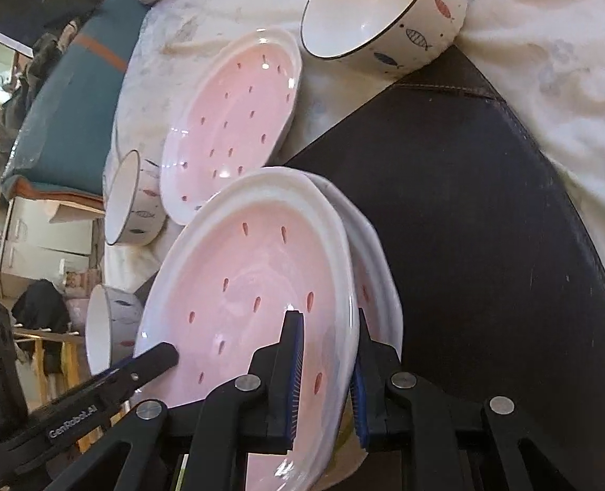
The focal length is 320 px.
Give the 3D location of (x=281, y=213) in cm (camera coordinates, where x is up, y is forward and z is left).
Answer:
(1.5, 15.2, 1.0)

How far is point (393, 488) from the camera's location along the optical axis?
0.13m

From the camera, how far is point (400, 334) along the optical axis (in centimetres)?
11.8

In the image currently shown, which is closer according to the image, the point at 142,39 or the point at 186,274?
the point at 186,274

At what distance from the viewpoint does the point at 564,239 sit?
0.11 metres

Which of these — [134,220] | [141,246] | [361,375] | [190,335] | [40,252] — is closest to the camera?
[361,375]

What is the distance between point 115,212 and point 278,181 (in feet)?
1.01

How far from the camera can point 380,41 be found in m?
0.13

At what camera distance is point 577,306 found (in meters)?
0.10

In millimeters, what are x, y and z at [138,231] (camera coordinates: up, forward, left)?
(14, 315, 175)

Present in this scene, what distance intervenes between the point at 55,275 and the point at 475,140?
2.65 m

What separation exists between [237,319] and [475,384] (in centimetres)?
13.1

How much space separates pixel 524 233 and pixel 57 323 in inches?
91.26

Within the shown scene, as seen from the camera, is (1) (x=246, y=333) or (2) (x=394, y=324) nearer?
(2) (x=394, y=324)

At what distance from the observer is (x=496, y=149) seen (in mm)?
132

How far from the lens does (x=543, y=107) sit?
112 millimetres

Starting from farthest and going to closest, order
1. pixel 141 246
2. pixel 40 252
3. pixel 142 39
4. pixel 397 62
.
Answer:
pixel 40 252, pixel 142 39, pixel 141 246, pixel 397 62

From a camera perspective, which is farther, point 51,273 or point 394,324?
point 51,273

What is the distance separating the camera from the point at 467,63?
0.477 ft

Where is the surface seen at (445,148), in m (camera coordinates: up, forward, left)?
(0.050, 0.151, -0.074)

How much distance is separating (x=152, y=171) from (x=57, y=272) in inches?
93.02

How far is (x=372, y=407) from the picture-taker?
0.07 metres

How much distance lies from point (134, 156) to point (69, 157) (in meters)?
0.28
